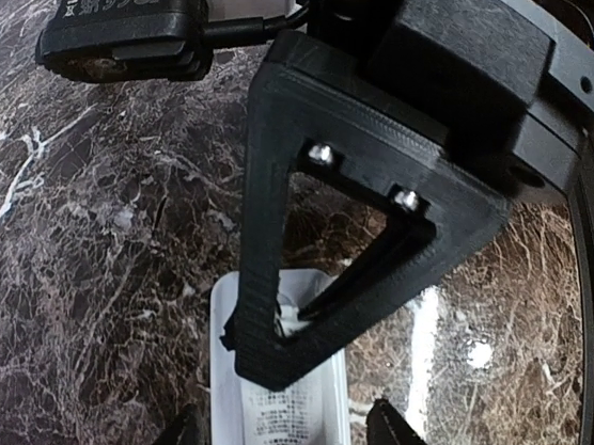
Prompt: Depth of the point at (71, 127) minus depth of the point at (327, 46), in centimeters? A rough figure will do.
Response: It's 13 centimetres farther away.

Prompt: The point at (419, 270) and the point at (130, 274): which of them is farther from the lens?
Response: That would be the point at (130, 274).

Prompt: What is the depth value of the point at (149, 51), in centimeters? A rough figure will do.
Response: Maybe 8 centimetres.

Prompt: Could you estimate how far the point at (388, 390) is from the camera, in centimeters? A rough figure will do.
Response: 13 centimetres.

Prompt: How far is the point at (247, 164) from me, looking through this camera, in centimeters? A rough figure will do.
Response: Its depth is about 8 centimetres.

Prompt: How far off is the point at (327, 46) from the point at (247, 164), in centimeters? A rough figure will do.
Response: I get 3 centimetres.

